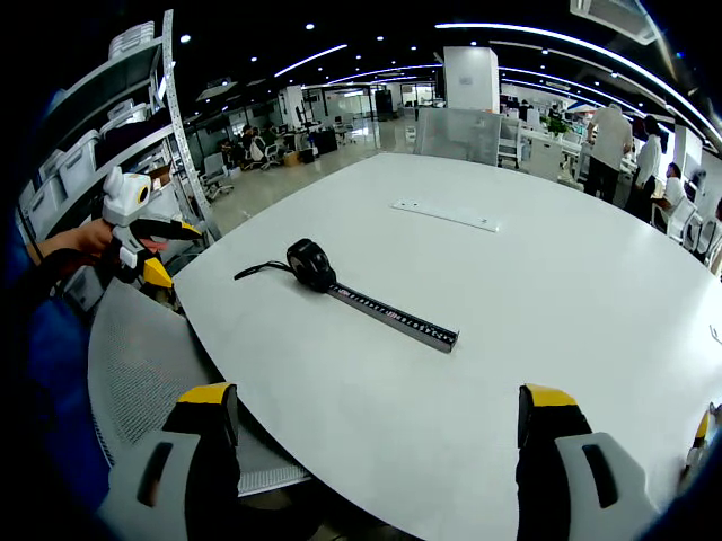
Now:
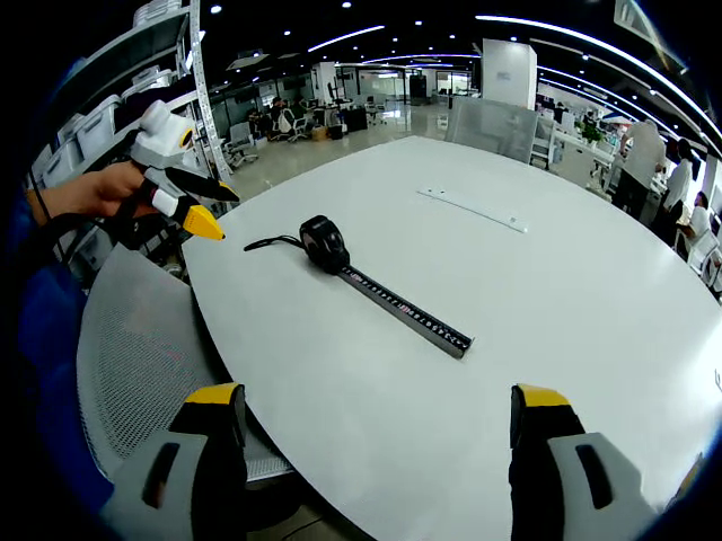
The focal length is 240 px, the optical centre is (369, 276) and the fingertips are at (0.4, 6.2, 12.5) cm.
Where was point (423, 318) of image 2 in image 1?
[410, 321]
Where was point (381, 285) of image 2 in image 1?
[368, 296]
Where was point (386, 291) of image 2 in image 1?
[373, 301]
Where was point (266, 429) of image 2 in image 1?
[276, 439]
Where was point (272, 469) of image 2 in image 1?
[285, 478]
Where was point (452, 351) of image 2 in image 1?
[440, 347]
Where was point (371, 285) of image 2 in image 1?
[359, 298]
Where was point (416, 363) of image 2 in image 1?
[409, 362]
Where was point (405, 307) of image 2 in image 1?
[392, 313]
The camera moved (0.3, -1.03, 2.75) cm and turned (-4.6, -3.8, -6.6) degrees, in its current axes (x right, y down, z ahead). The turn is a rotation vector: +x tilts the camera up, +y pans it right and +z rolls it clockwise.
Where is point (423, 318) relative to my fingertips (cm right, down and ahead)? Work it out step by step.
Same point in image 1: (410, 321)
Lens distortion: small
Corrected for the turn = (410, 321) rotated by (4.6, 3.8, 6.6) degrees = (422, 307)
Shift in y = 307 − 318 = -11 px
Pixels from centre = 307 − 276 = 31 px
Depth = (focal length × move down − pixels from centre × move ahead) ÷ shift = (240 × (-1.03) − 31 × 2.75) ÷ (-11) = (-247.2 − 85.25) ÷ (-11) = -332.45 ÷ (-11) = 30.2 cm
Right of the camera ≈ 7.0 cm
Down from the camera ≈ 5.5 cm
Offset = (right, down, depth) − fingertips = (7.0, 5.5, 30.2) − (0.4, 6.2, 12.5) = (6.6, -0.7, 17.7) cm
Would the fingertips close on that exact spot? no
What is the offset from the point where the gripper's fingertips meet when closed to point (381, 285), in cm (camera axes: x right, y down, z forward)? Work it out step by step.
Same point in image 1: (368, 296)
Lens distortion: small
Corrected for the turn = (368, 296) rotated by (4.6, 3.8, 6.6) degrees = (383, 277)
Shift in y = 277 − 285 = -8 px, too small to triangulate
Depth by eye ≈ 35.9 cm
Right of the camera = (x − centre x) × depth ÷ focal length = (381 − 369) × 35.9 ÷ 240 = 1.8 cm
Down from the camera = (y − centre y) × depth ÷ focal length = (285 − 276) × 35.9 ÷ 240 = 1.3 cm
Offset = (right, down, depth) − fingertips = (1.8, 1.3, 35.9) − (0.4, 6.2, 12.5) = (1.4, -4.9, 23.4) cm
Would the fingertips close on that exact spot? no
